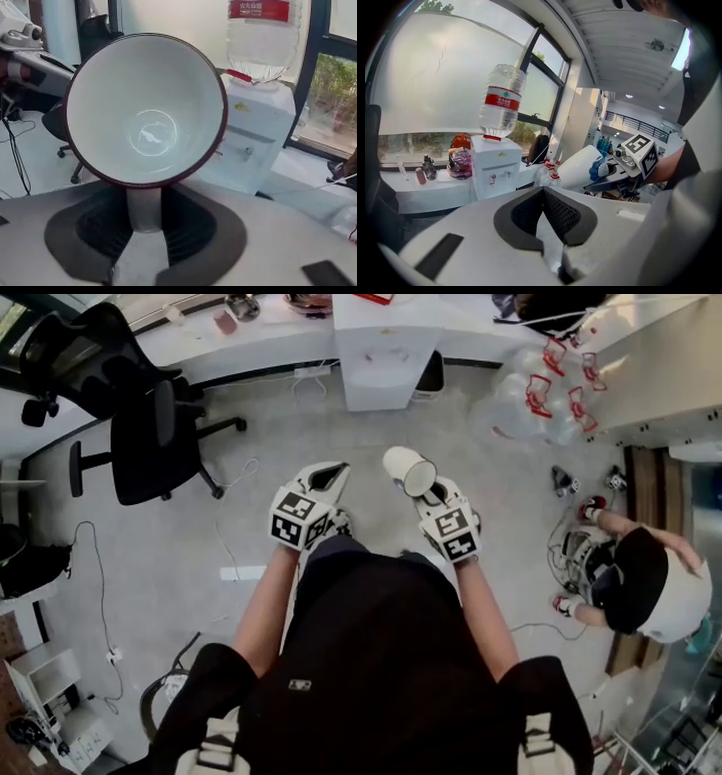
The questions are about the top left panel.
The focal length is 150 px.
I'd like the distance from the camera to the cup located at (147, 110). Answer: 9.4 cm
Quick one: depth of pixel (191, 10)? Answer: 87.8 cm
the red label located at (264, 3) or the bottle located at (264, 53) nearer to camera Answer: the red label
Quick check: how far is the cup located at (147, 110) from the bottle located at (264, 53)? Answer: 46.3 cm
